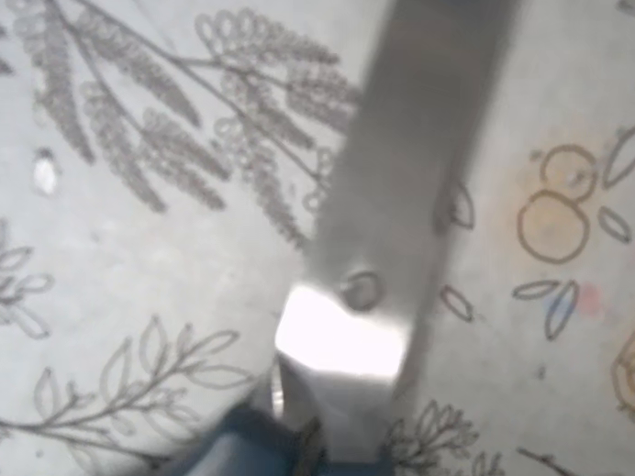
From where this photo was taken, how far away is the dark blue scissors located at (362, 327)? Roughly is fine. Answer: 79 mm
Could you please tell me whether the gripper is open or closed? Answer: Can't tell; no gripper clearly visible
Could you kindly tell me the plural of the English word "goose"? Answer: Geese
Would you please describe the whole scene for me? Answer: A shiny metal tool with dark blue handles, which looks like a pair of scissors, lies across a pale grey-white surface. The surface is decorated with dark line drawings of leaves and branches, with a few rounded shapes tinted orange on the right. The picture is a little blurry, and light reflects brightly off the metal.
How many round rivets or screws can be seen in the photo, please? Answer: One
